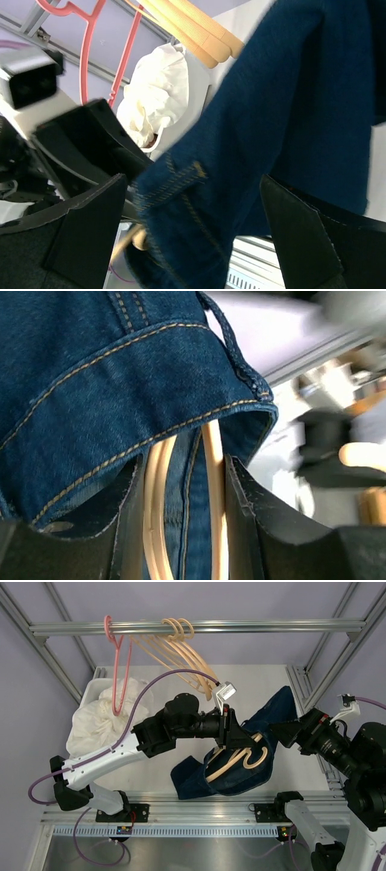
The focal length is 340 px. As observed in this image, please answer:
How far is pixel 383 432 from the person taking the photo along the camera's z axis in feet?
1.234

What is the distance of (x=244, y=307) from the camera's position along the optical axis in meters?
0.607

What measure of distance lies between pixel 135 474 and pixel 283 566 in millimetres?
79

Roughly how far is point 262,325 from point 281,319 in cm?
3.8

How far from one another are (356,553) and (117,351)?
4.19 inches

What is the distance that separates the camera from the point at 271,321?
622 millimetres

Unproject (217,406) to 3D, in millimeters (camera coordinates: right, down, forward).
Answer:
(9, -10, 118)

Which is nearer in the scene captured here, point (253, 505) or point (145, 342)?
point (253, 505)

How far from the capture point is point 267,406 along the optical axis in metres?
0.127

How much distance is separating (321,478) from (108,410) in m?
0.366

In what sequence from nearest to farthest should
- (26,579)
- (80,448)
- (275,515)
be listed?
(26,579) < (275,515) < (80,448)

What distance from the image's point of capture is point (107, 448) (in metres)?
0.113

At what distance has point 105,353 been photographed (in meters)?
0.121

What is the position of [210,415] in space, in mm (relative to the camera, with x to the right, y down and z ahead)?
(6, -7, 117)

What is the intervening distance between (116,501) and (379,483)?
40.8cm

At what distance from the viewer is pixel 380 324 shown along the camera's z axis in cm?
11.9

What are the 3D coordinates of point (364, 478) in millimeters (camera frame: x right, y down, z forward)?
(211, 52, 413)

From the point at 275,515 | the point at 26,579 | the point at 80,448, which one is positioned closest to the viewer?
the point at 26,579

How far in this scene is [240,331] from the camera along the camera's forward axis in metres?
0.656

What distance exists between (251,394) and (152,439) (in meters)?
0.042

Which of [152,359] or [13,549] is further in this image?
[152,359]

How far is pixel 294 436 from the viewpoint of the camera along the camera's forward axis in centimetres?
44.7
